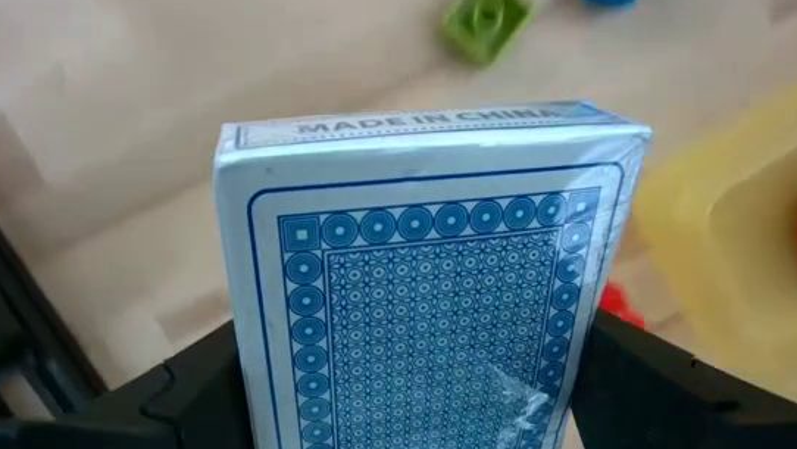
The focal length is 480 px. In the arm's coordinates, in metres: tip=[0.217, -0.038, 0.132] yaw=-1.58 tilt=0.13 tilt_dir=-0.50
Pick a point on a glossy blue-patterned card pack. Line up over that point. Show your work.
Glossy blue-patterned card pack: at (428, 299)
Spot straight below the gripper: (410, 320)
Offset right in the picture ≈ -0.001 m
Offset up in the picture ≈ 0.016 m
Picture right, in the arm's axes = (cos(yaw), sin(yaw)) = (cos(-1.58), sin(-1.58)) = (-0.009, -1.000)
Picture up, in the arm's axes = (-sin(yaw), cos(yaw)) = (1.000, -0.009)
Move = offset right × picture right + offset up × picture up = -0.001 × (-0.009, -1.000) + 0.016 × (1.000, -0.009) = (0.016, 0.001) m
New position = tip + move = (0.217, -0.038) + (0.016, 0.001) = (0.233, -0.037) m
Length of the move = √(0.016² + 0.001²) = 0.016 m
Lined up before the move (within 0.02 m)? 0.016 < 0.02, so yes
